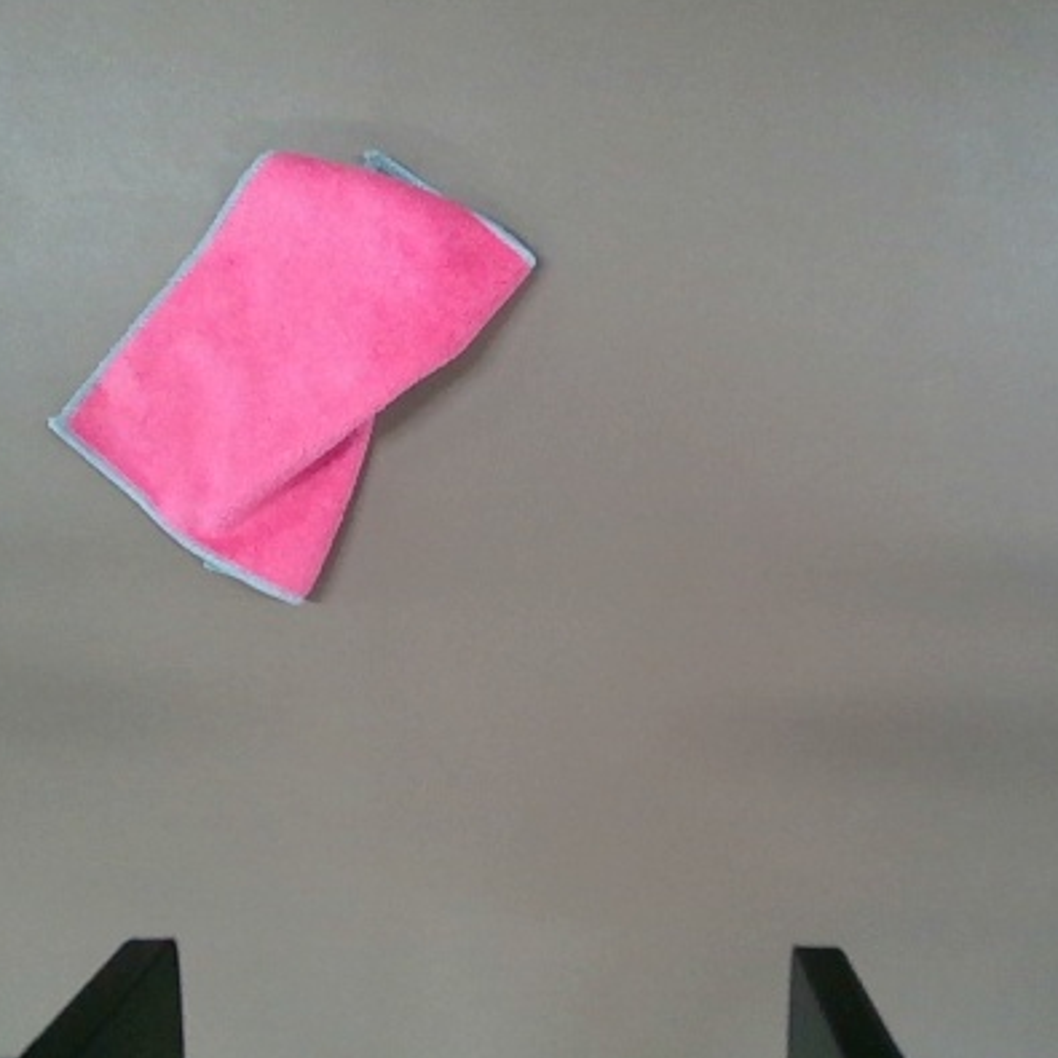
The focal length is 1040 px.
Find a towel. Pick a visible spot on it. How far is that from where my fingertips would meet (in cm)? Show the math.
Where the fingertips would meet: pixel (495, 968), depth ≈ 16.4 cm
Towel: pixel (338, 279), depth ≈ 52.3 cm
Ahead = object depth - fingertip depth = 52.3 - 16.4 = 35.9 cm
Right of the fingertips ≈ -10.3 cm
Down from the fingertips ≈ -21.7 cm
Total distance = √(ahead² + right² + down²) = √(35.9² + (-10.3)² + (-21.7)²) = 43.2 cm
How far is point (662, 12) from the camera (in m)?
0.495
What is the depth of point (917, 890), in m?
0.607
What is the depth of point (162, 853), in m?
0.620
